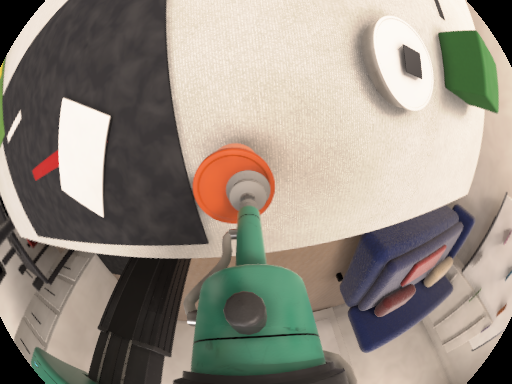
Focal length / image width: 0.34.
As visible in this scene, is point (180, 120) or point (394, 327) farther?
point (394, 327)

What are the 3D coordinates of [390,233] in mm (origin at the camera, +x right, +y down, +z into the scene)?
(1035, 319, 1010)

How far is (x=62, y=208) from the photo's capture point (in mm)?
249

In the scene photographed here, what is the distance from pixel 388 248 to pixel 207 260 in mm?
1440

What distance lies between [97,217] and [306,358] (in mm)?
443

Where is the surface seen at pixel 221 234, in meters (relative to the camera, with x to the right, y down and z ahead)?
(-0.064, 0.079, 0.309)

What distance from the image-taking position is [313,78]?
0.20 metres

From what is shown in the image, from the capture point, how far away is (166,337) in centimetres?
36.1

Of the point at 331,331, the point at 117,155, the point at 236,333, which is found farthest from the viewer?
the point at 331,331

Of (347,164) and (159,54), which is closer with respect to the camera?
(159,54)

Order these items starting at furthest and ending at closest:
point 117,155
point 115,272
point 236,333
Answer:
point 115,272 > point 117,155 > point 236,333

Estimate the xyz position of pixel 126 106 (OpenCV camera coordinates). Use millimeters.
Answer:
(-194, -128, 183)

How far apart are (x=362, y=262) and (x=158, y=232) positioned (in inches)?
54.06

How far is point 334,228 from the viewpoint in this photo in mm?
325

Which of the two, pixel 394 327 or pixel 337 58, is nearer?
pixel 337 58

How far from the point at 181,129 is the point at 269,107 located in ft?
0.42

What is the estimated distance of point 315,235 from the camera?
12.94 inches

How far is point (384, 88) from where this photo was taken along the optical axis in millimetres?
179

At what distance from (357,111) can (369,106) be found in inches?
1.11

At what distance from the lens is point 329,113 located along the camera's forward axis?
0.22 meters

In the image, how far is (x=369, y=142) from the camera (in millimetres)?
243

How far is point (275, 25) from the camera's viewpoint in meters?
0.15

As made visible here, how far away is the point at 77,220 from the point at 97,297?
77.50 inches
